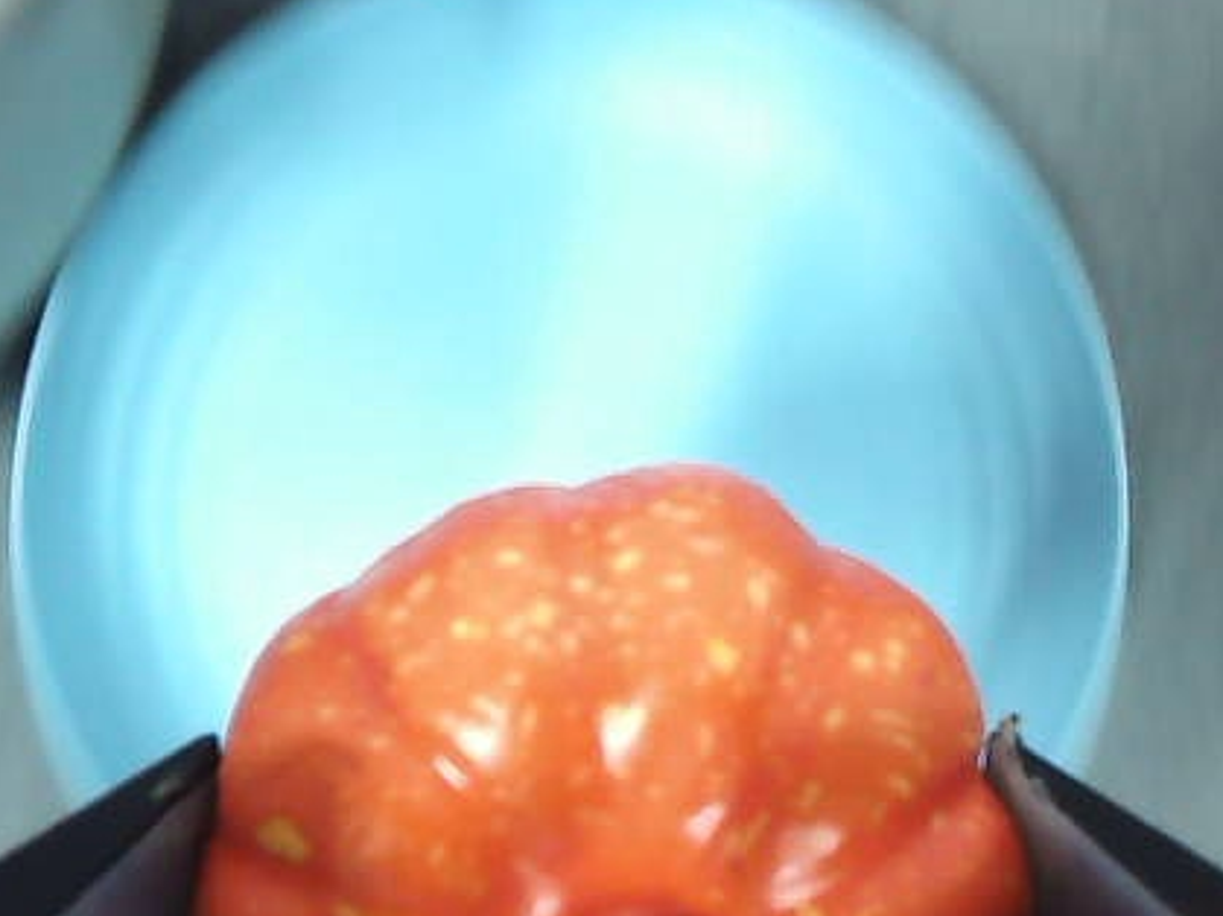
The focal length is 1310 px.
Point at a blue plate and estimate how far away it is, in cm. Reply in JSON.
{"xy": [561, 202], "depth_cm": 26.4}
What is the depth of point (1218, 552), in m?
0.26
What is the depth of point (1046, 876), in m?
0.11
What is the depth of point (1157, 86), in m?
0.26
